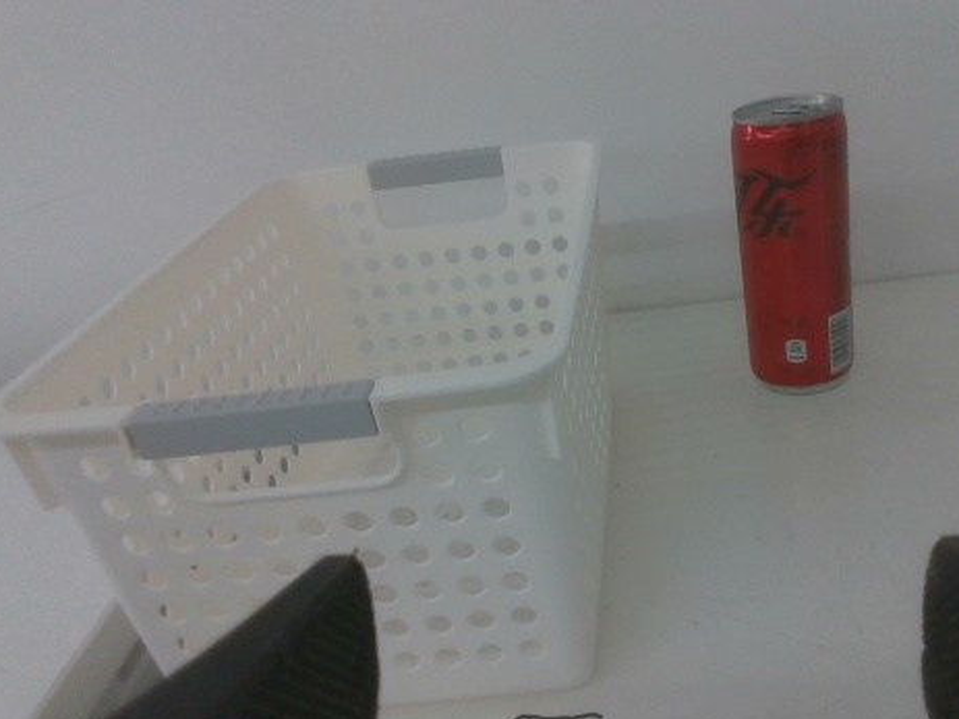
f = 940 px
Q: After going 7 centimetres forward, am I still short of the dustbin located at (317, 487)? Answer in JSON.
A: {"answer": true}
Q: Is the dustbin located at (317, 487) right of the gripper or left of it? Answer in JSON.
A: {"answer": "left"}
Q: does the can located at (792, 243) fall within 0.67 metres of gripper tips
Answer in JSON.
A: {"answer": true}
